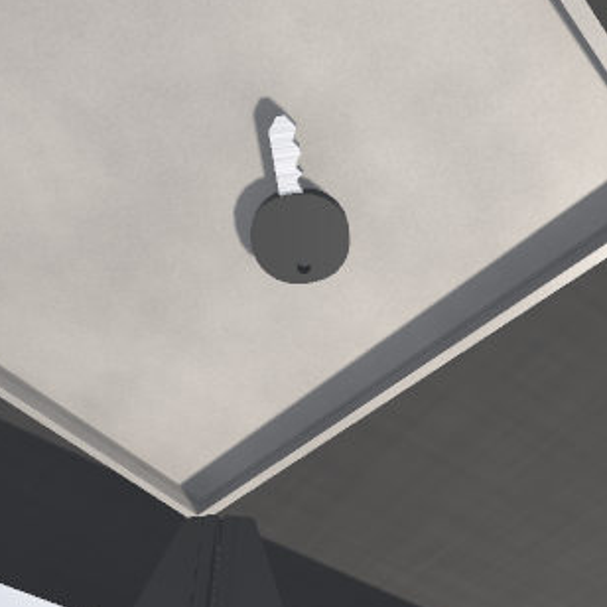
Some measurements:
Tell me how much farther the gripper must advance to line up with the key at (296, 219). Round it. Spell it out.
three inches
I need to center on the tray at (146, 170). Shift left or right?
left
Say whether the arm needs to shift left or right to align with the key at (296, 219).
right
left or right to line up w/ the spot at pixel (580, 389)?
right
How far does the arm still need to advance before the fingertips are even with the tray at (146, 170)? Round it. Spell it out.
four inches
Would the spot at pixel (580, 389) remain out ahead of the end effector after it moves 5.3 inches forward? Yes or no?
no
